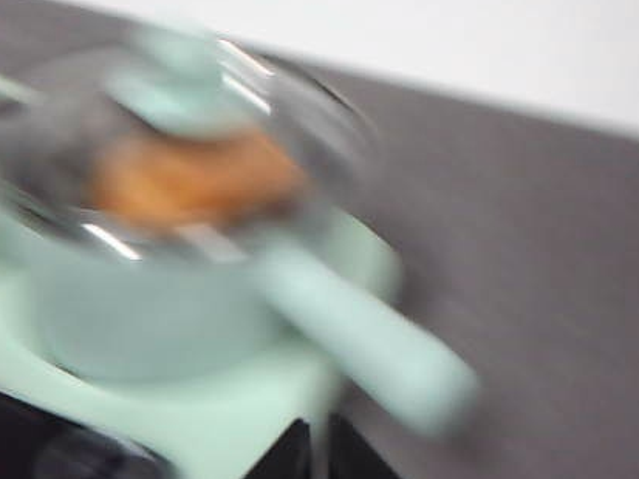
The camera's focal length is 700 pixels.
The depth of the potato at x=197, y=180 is 30 centimeters.
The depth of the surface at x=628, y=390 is 40 centimeters.
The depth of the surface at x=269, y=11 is 72 centimeters.
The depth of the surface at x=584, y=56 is 64 centimeters.
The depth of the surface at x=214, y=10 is 74 centimeters.
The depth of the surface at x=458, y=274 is 47 centimeters.
